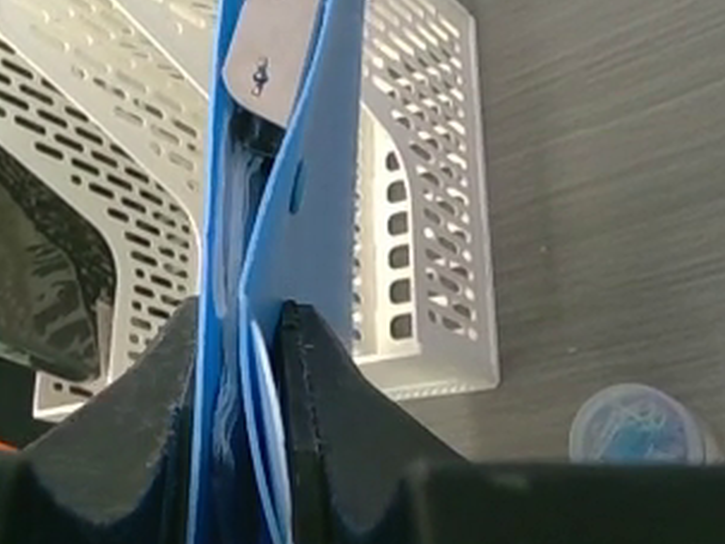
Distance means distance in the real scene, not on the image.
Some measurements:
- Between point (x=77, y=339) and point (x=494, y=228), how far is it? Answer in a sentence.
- The estimated distance from point (x=77, y=339) to point (x=494, y=228) is 11.1 inches.
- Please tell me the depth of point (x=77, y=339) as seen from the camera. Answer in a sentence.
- Point (x=77, y=339) sits 24.3 inches from the camera.
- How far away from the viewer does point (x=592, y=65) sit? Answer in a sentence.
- The depth at point (x=592, y=65) is 23.0 inches.
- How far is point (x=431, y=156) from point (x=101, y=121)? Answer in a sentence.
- The Euclidean distance from point (x=431, y=156) to point (x=101, y=121) measures 7.9 inches.
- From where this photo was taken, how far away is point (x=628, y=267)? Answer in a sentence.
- Relative to the camera, point (x=628, y=267) sits at a depth of 21.2 inches.
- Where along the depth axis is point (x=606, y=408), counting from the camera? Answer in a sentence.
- In camera coordinates, point (x=606, y=408) has a depth of 19.7 inches.
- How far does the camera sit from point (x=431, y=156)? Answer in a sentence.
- The camera's distance to point (x=431, y=156) comes out to 21.9 inches.
